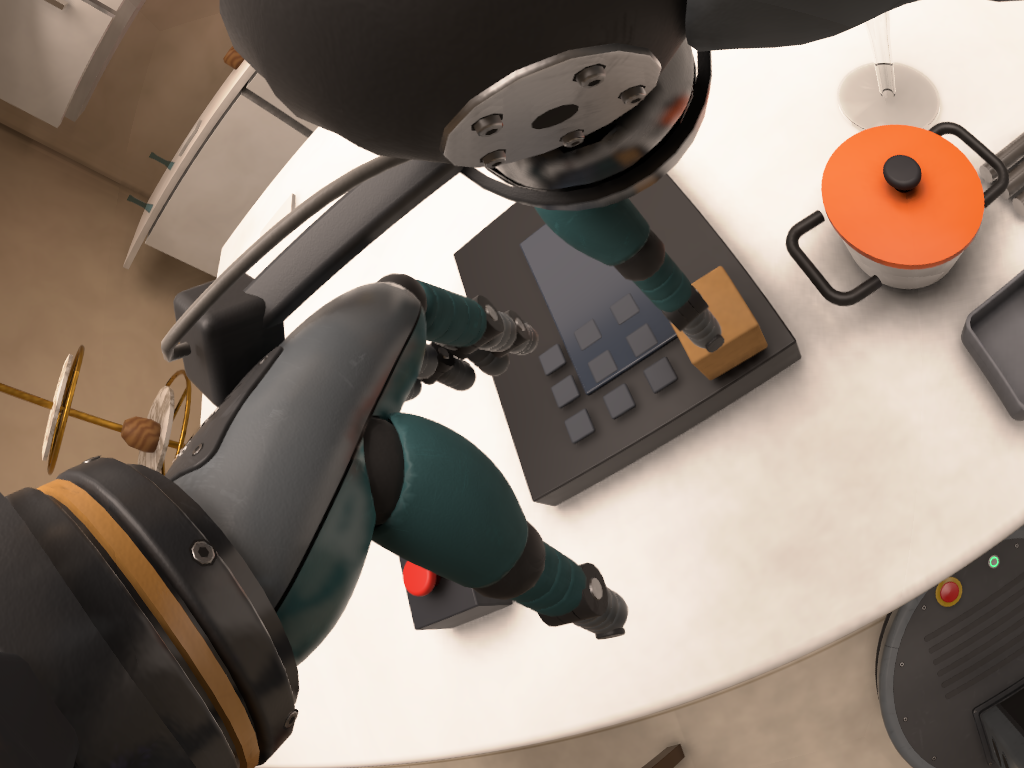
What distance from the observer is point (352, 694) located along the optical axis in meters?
0.52

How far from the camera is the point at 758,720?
2.762ft

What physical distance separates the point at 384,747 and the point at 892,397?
589 millimetres

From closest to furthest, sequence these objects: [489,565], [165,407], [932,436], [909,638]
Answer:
1. [489,565]
2. [932,436]
3. [909,638]
4. [165,407]

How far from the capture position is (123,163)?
2.58 m

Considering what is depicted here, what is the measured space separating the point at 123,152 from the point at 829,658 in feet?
13.69

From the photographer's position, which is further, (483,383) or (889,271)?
(483,383)

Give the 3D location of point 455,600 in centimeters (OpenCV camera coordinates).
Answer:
(-4.8, 18.3, 41.3)

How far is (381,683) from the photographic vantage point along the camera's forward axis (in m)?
0.50

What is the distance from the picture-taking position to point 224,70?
2.41 meters

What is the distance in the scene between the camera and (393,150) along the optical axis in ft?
0.18

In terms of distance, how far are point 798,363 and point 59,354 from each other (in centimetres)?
290.1

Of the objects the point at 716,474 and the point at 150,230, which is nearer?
the point at 716,474

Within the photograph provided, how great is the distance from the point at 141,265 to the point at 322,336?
134.95 inches

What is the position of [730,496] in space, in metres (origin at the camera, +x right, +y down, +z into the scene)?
(0.161, 0.083, 0.355)

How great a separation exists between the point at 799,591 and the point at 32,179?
3.84 meters

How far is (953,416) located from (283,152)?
260.9 cm

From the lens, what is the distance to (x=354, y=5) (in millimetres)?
34

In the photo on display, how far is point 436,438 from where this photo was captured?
4.05 inches

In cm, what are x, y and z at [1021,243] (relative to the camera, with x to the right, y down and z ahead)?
(38.7, -10.7, 25.1)

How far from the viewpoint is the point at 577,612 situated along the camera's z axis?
14.0 cm

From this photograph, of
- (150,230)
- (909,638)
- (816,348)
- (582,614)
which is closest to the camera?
(582,614)

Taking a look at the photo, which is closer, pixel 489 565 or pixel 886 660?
pixel 489 565
